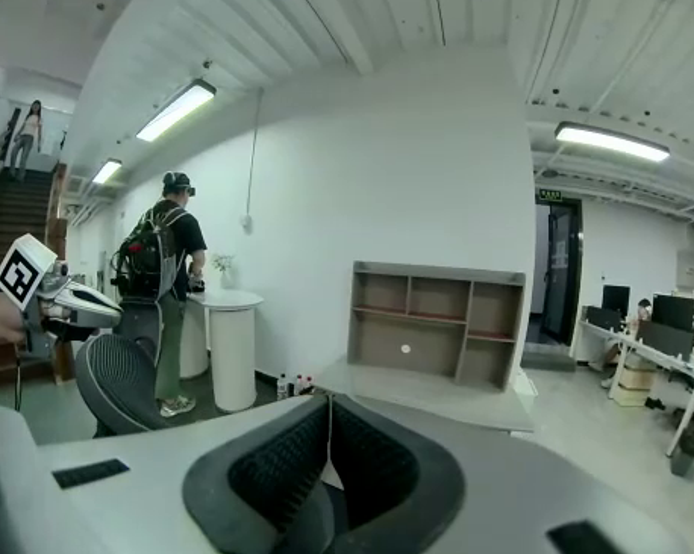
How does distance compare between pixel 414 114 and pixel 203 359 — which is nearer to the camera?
pixel 414 114

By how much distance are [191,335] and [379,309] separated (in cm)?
160.0

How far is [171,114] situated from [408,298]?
247.1cm

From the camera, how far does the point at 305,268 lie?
1616 mm

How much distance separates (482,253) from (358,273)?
71.6 centimetres

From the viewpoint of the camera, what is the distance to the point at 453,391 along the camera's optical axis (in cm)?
106.0

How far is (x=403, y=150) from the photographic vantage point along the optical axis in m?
1.346

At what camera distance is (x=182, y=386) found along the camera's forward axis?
4.905ft

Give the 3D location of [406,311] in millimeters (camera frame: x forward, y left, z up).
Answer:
(1217, -324, -182)

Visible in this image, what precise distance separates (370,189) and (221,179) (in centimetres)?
153.1

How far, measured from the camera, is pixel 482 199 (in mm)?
1187

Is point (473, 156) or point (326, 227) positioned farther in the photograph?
point (326, 227)

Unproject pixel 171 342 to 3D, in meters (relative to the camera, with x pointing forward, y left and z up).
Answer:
(1.152, 1.078, -0.406)

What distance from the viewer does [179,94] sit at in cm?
128.8

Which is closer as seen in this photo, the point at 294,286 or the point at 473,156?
the point at 473,156

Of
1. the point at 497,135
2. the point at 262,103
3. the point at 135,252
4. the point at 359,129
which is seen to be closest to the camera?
the point at 135,252

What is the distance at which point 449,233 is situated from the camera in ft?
4.142

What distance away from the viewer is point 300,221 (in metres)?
1.630

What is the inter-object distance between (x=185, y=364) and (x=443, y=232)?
2.227 metres

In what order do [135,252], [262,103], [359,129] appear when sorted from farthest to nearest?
[262,103] > [359,129] > [135,252]

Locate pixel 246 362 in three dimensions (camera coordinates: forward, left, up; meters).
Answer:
(1.370, 0.663, -0.569)

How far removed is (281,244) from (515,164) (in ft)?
5.378

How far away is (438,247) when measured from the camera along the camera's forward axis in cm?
128.6
